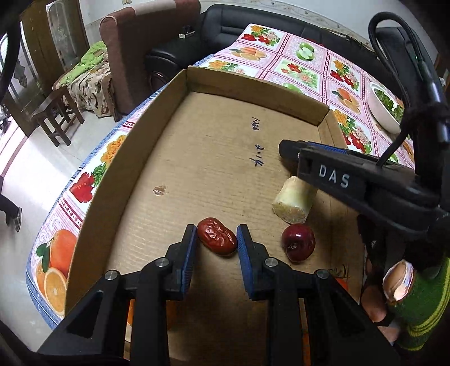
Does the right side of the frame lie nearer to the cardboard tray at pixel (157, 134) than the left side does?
No

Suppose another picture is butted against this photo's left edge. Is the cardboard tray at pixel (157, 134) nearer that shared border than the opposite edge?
Yes

